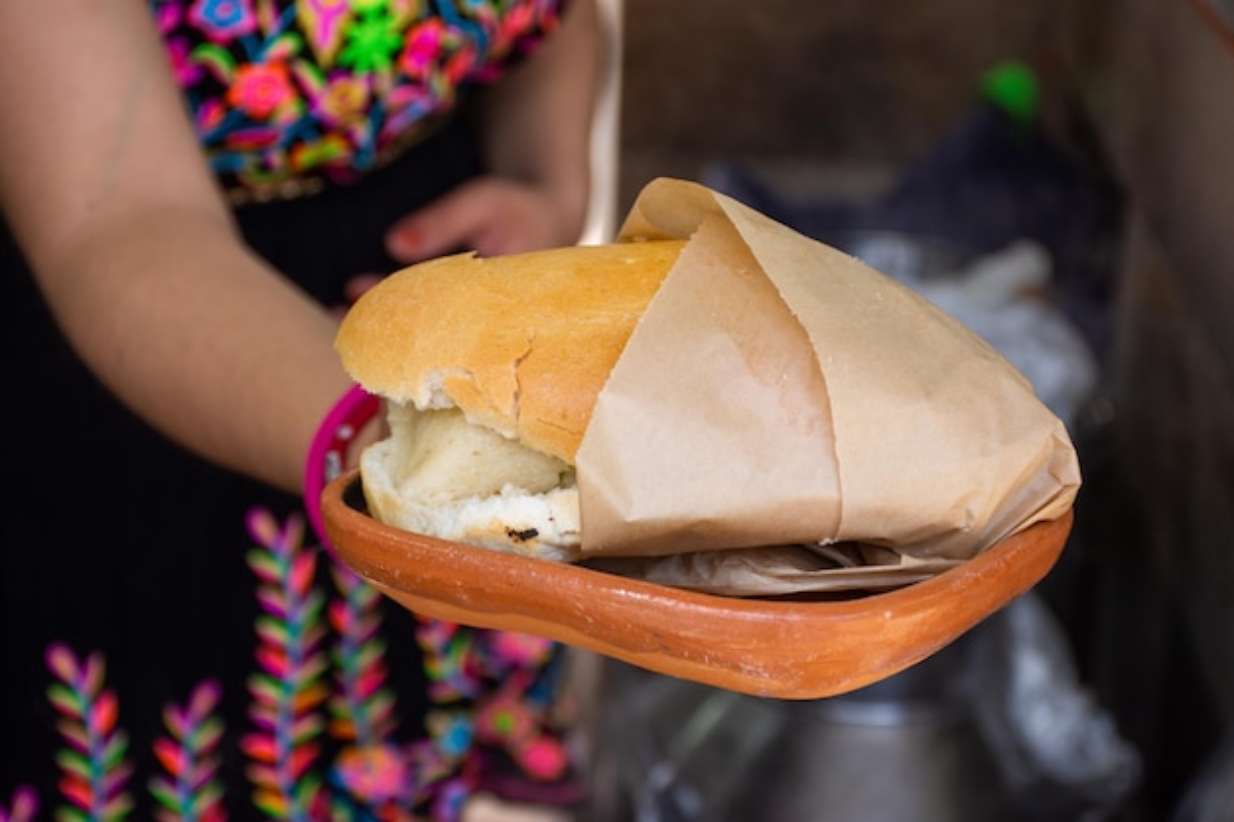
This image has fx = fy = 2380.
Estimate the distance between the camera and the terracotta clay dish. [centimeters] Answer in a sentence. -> The camera sees the terracotta clay dish at a depth of 60.4 centimeters.
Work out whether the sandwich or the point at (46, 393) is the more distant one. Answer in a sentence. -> When the sandwich and the point at (46, 393) are compared by camera distance, the farther is the point at (46, 393).
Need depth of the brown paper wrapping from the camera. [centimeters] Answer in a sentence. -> The brown paper wrapping appears at a camera distance of 63.0 centimeters.
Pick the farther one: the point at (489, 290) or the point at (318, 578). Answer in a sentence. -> Measured from the camera, the farther of the point at (489, 290) and the point at (318, 578) is the point at (318, 578).
